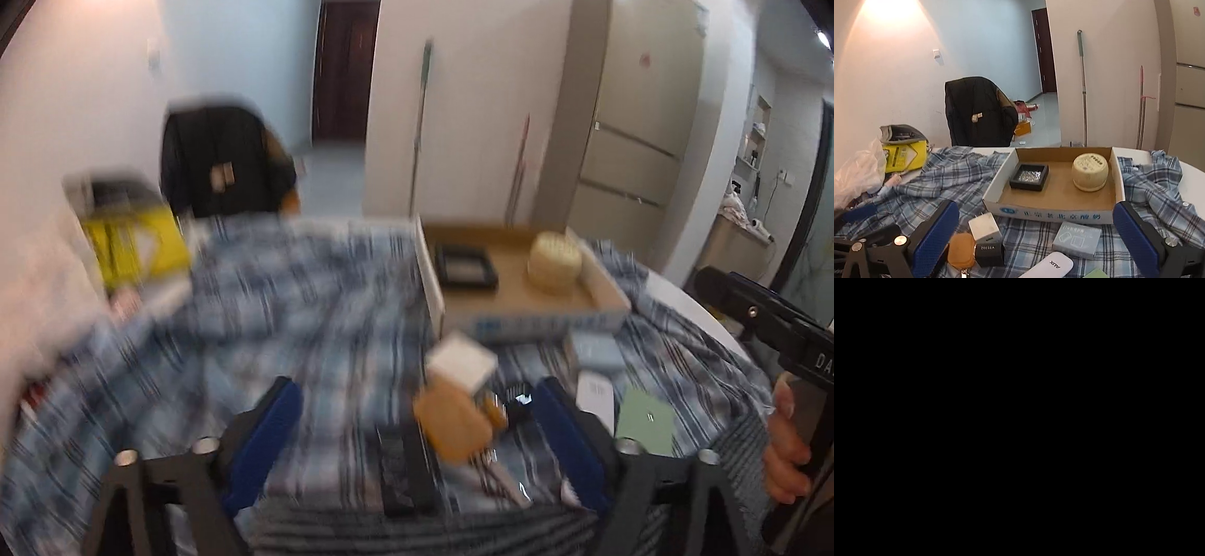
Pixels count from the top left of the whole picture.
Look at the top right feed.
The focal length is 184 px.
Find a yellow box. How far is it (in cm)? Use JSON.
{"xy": [905, 156], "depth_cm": 54.9}
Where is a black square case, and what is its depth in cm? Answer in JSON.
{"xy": [1030, 177], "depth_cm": 39.2}
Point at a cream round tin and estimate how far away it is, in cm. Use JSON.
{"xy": [1091, 171], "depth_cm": 32.3}
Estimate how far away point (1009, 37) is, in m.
2.956
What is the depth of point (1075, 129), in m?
1.745
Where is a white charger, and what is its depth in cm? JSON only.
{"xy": [985, 228], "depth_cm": 27.7}
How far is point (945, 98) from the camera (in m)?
1.460
